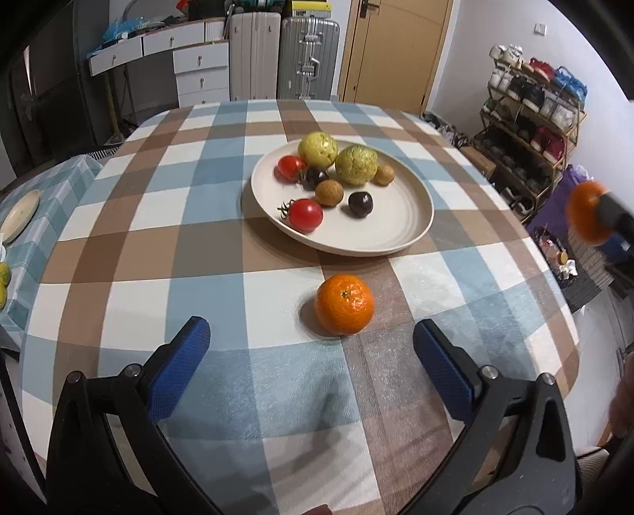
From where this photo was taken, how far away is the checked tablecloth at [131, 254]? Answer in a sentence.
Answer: The camera sees the checked tablecloth at [131, 254] at a depth of 8.8 in.
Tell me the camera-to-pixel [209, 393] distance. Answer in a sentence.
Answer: In this image, the depth of pixel [209, 393] is roughly 6.0 in.
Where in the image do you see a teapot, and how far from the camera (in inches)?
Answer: No teapot in view, so I can't say.
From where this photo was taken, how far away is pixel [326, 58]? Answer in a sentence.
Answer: The z-distance from the camera to pixel [326, 58] is 52.9 in.
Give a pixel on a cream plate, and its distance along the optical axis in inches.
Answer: [400, 222], 11.5 in
